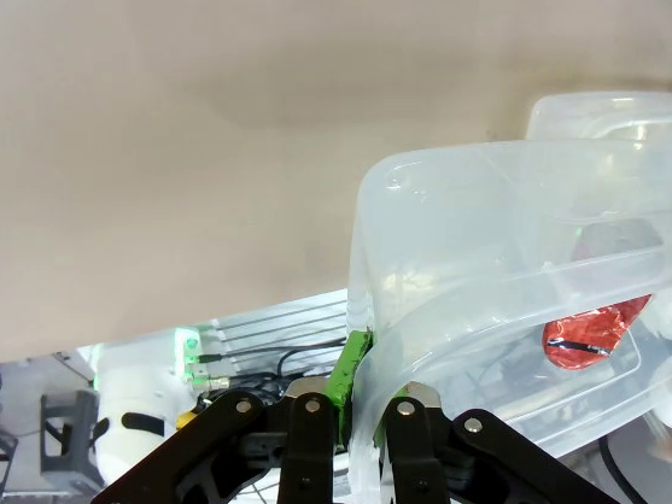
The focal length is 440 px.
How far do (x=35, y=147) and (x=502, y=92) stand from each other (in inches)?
15.74

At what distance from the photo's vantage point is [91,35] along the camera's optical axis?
25.1cm

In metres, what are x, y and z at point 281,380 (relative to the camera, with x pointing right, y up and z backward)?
(-0.097, -0.227, -0.749)

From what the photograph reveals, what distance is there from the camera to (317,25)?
11.36 inches

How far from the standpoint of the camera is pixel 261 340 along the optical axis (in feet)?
2.299

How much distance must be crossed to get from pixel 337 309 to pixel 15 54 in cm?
56.8

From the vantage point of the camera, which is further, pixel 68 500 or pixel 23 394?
pixel 68 500

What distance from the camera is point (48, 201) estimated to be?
321 mm

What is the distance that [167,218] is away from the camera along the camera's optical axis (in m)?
0.361

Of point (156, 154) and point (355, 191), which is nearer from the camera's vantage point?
point (156, 154)

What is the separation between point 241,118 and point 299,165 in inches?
2.52

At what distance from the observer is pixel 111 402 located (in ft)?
1.634

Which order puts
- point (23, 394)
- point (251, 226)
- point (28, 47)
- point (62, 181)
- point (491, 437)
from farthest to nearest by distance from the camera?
1. point (23, 394)
2. point (251, 226)
3. point (62, 181)
4. point (28, 47)
5. point (491, 437)

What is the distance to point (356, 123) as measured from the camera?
1.131 feet

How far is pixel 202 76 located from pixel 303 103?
0.081m

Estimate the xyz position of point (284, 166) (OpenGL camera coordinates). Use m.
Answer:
(-0.043, 0.070, -0.357)

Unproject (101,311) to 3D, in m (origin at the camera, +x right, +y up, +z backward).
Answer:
(-0.244, -0.062, -0.410)

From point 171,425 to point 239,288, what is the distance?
24.3cm

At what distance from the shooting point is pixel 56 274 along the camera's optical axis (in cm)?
36.8

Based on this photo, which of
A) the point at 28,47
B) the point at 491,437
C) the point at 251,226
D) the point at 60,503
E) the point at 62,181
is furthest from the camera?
the point at 60,503

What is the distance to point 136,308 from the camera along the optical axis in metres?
0.417

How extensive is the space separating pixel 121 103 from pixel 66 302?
0.226 metres

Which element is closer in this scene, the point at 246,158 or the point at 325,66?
the point at 325,66
